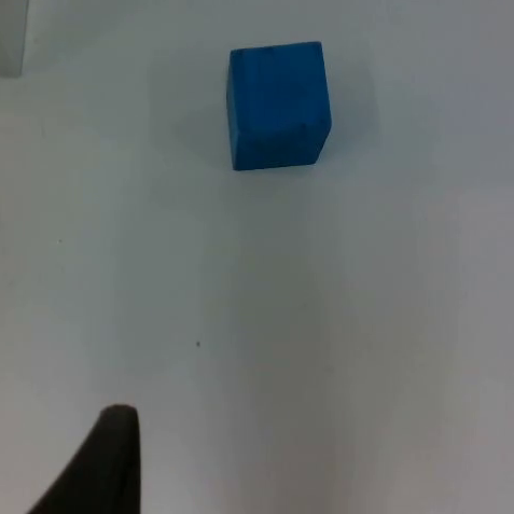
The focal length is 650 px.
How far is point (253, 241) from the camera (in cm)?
37.7
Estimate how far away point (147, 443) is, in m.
0.350
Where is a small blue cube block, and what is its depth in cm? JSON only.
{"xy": [278, 98], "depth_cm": 34.5}
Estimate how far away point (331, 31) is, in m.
0.411
